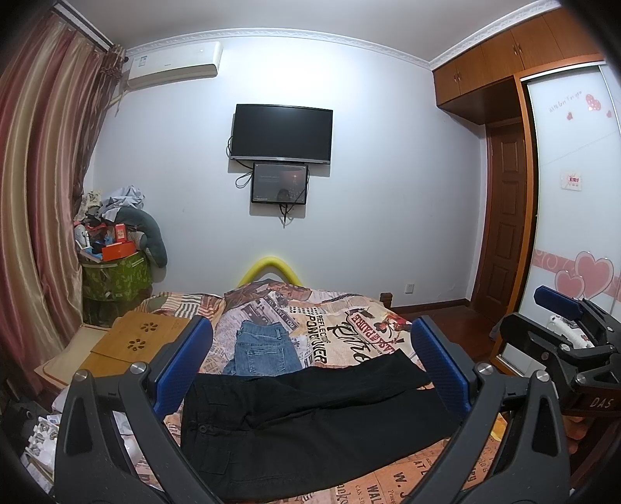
depth from camera for the cluttered green box at (116, 271)

Roughly 3.8ft.

depth from camera for pixel (331, 420)

Roughly 1.2ft.

depth from camera for the printed bedspread at (349, 330)

Roughly 2.8ft.

depth from camera for pixel (183, 271)

Roughly 5.6ft.

depth from camera for pixel (314, 78)

Roughly 5.1ft.

depth from camera for the wooden lap tray at (136, 341)

Roughly 2.1ft.

Estimate the camera's range to pixel (132, 299).

Roughly 4.2ft.

